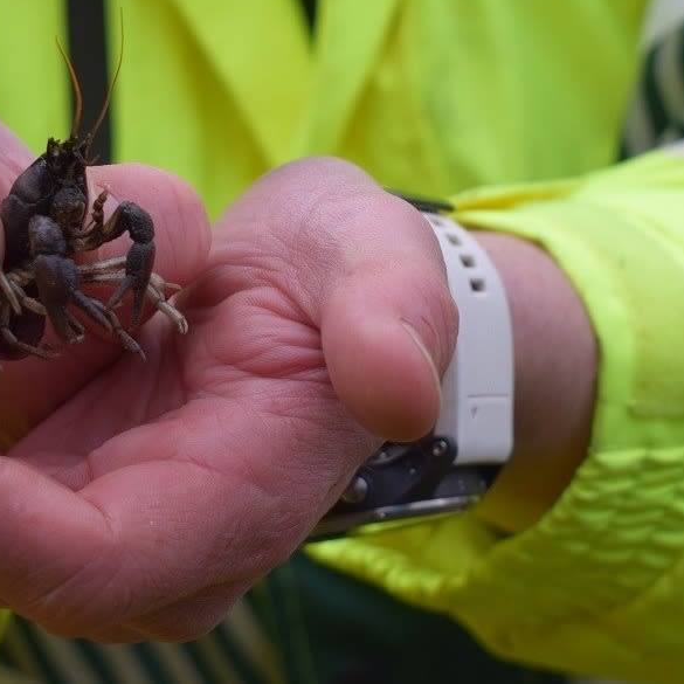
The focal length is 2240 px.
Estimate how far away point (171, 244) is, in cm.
50.4
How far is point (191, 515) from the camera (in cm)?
45.5
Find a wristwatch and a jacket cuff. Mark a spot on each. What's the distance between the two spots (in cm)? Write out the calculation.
Wristwatch: pixel (463, 403), depth ≈ 52.7 cm
Jacket cuff: pixel (622, 462), depth ≈ 53.7 cm
Offset across the image ≈ 4.1 cm
Depth offset = 53.7 − 52.7 = 1.0 cm
Distance = √(offset across the image² + depth offset²) = √(4.1² + 1.0²) = 4.2 cm
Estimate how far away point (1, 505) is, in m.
0.438
